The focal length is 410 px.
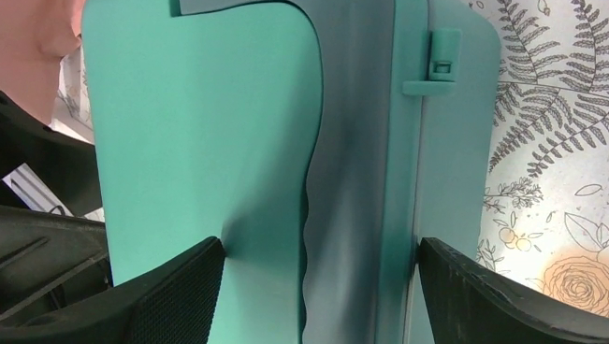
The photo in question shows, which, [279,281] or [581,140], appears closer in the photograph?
[279,281]

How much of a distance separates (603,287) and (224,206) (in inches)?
8.16

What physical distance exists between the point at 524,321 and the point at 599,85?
180mm

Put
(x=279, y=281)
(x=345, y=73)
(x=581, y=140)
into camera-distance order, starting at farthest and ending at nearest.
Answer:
(x=581, y=140) > (x=279, y=281) > (x=345, y=73)

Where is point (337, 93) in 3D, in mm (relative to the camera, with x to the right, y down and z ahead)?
(9, -21, 111)

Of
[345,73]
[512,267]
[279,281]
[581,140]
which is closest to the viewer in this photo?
[345,73]

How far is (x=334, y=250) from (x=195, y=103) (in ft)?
0.232

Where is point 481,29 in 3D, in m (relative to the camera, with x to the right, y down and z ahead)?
(0.077, -0.062, 0.175)

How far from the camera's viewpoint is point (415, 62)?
11.0cm

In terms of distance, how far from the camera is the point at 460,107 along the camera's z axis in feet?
0.497

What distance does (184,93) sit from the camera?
0.481 ft

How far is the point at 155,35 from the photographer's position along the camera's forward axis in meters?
0.150

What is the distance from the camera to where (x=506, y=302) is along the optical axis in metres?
0.081

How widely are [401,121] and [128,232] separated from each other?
139 millimetres

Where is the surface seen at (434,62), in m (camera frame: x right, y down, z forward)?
(0.037, -0.031, 0.114)

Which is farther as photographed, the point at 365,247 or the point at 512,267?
the point at 512,267

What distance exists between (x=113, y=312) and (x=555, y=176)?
22.2cm

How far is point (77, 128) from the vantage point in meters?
0.513

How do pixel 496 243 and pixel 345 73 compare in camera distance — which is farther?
pixel 496 243

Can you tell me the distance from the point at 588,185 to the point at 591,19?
0.274 feet

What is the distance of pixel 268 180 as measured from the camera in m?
0.129

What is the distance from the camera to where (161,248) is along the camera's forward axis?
174 millimetres

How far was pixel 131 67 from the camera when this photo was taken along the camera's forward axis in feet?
0.534
